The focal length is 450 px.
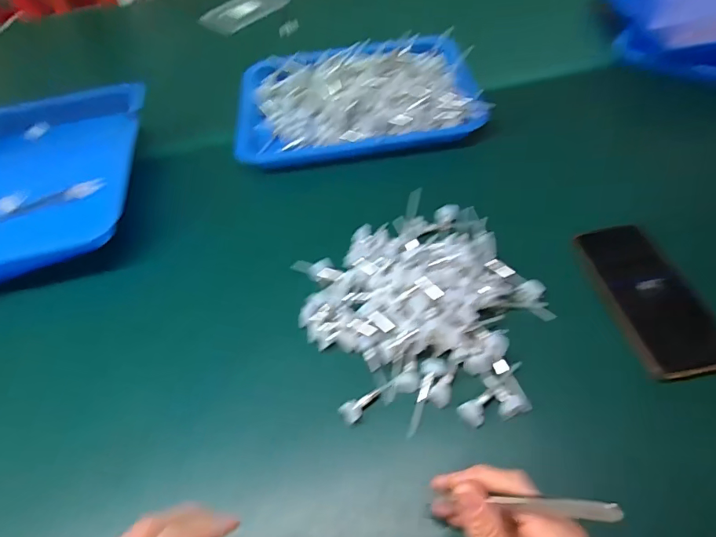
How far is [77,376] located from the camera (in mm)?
519

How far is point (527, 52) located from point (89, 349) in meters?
0.80

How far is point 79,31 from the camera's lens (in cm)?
108.1

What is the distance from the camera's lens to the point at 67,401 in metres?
0.50

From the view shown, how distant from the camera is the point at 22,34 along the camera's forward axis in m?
1.03

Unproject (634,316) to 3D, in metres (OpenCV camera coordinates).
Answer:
(0.258, 0.045, 0.421)

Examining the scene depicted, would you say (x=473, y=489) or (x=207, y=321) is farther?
(x=207, y=321)

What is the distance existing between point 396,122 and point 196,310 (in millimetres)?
387

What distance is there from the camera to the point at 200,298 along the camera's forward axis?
66.8 cm

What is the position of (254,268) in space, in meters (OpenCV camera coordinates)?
(-0.167, 0.001, 0.728)

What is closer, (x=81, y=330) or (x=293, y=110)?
(x=81, y=330)

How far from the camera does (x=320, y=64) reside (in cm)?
67.9

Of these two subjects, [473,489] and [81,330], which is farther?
[81,330]

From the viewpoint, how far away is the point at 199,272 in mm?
674

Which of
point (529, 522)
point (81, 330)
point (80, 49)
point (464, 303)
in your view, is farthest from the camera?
point (80, 49)

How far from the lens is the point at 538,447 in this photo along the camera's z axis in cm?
39.9

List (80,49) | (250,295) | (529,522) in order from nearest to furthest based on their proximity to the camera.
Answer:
1. (529,522)
2. (250,295)
3. (80,49)

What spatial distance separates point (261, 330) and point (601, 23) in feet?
2.36

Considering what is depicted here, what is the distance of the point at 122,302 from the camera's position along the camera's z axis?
585 mm

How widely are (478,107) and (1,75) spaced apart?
1.11 metres

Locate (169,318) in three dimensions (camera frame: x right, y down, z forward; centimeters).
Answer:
(-26.3, 7.0, 63.0)

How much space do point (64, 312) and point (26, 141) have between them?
0.31 meters

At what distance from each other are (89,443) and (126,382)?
7.8cm
